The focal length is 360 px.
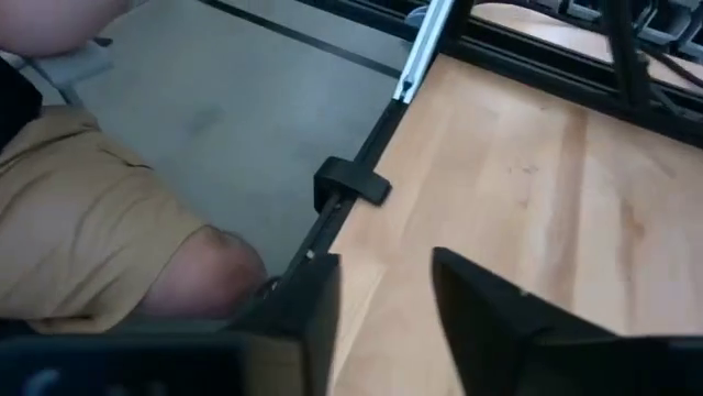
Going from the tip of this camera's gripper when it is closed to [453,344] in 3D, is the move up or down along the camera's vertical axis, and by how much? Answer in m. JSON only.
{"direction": "down", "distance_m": 0.019}

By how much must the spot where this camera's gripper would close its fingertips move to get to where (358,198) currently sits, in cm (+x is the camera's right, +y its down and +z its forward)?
(-0.6, -1.9, 18.4)

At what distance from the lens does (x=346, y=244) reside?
0.269m

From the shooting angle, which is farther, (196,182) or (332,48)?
(332,48)

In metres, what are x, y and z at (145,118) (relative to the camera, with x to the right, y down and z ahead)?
(-0.759, -0.297, 1.292)

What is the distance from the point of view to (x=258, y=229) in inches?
42.88

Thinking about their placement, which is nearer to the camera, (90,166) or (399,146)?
(399,146)

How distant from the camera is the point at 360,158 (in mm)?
316

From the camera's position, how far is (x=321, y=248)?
0.266m

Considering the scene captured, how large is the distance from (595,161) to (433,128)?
0.165 meters

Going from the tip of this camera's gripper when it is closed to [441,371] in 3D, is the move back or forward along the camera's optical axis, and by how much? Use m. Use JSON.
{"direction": "forward", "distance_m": 0.119}

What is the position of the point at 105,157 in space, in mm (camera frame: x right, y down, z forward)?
(-373, -63, 533)

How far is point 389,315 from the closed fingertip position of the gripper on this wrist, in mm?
148

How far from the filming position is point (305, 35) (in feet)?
5.509

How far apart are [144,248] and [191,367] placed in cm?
49.8

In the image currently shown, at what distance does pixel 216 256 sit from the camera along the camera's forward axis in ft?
1.589

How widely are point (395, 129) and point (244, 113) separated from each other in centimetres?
113.9

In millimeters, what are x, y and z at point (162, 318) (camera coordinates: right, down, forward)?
(-252, 156, 466)

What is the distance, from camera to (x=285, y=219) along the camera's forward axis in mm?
1120

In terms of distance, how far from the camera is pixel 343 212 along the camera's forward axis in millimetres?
284

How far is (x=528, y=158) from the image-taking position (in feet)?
1.118

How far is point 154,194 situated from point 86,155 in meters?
0.112

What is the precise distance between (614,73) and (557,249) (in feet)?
0.764

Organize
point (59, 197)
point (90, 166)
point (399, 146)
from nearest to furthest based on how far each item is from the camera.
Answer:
point (399, 146)
point (59, 197)
point (90, 166)

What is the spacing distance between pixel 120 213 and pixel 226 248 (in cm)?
14.6

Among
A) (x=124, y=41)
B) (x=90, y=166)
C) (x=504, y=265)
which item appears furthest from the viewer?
(x=124, y=41)
